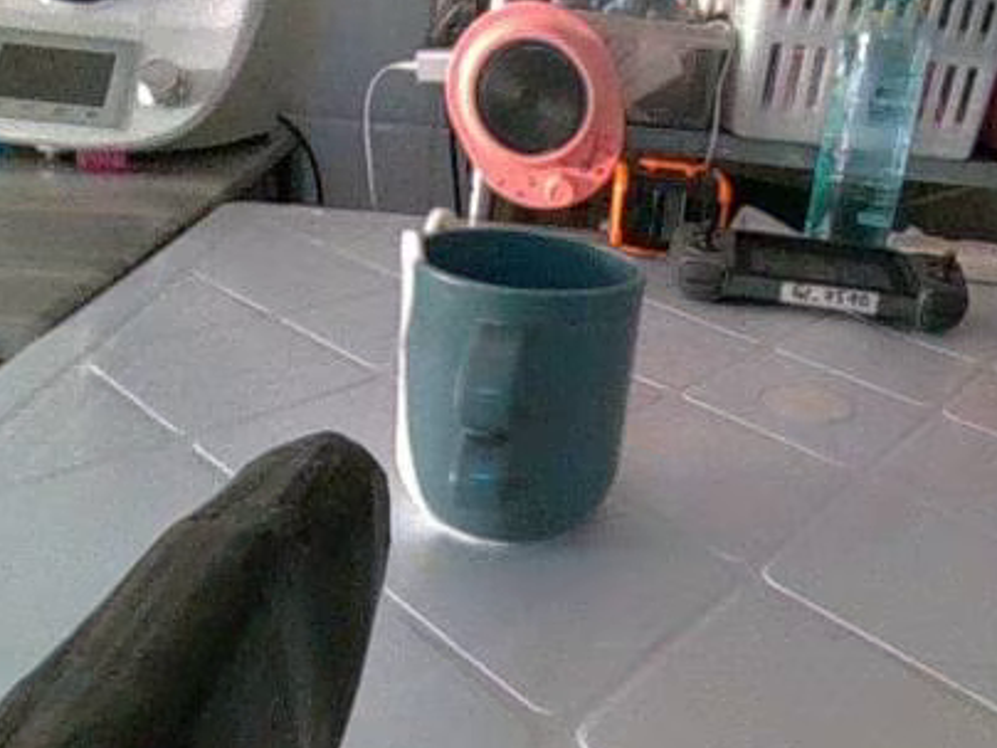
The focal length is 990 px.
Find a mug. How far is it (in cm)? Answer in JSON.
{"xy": [519, 319], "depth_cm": 28.4}
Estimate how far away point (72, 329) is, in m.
0.481
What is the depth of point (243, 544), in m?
0.072
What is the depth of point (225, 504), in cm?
8.0
